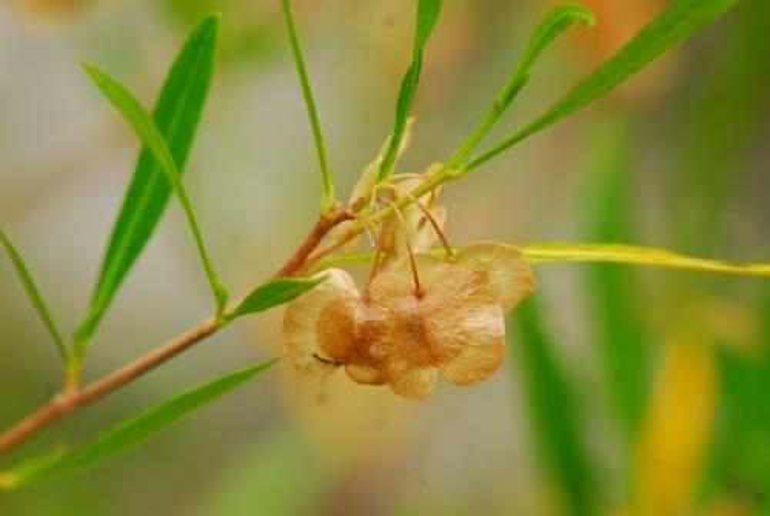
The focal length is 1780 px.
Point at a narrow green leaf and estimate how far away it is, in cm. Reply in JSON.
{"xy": [148, 171], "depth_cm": 23.9}
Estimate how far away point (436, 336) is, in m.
0.20
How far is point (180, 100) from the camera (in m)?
0.23
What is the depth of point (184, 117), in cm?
23.4
